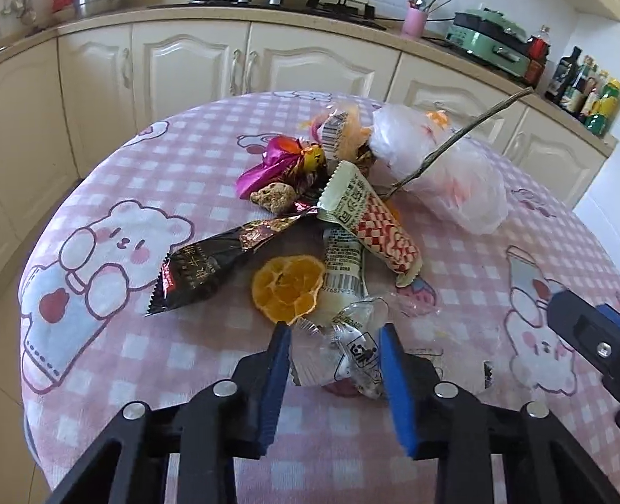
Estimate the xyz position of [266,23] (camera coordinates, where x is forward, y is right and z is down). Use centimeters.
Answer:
(65.8, -12.7, -60.3)

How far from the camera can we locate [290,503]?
0.09 metres

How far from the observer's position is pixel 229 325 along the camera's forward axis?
14.4 centimetres

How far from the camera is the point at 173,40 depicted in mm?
701

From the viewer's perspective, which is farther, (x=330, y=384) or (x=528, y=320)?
(x=528, y=320)

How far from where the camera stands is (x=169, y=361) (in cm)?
12.4

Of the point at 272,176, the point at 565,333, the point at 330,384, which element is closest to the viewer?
the point at 565,333

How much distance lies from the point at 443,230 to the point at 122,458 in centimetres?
23.7

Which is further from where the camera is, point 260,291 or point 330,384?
point 260,291

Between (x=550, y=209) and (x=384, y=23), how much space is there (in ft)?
3.47

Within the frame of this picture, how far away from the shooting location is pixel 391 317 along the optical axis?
163mm

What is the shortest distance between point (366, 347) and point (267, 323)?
0.05 m

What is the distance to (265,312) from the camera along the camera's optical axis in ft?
0.49

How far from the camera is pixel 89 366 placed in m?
0.11

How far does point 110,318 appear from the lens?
0.13 m

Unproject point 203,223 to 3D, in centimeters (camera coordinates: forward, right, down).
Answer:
(18.7, -6.7, -1.8)

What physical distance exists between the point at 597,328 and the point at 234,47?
93.3 centimetres

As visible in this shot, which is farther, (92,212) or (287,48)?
(287,48)

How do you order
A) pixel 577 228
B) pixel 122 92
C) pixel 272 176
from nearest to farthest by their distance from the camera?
pixel 272 176 → pixel 577 228 → pixel 122 92

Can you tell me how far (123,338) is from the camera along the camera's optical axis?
12.6 centimetres

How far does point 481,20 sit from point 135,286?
1082 millimetres

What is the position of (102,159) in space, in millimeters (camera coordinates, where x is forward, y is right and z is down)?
(1051, -875, -381)

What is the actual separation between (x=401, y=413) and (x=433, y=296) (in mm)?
115
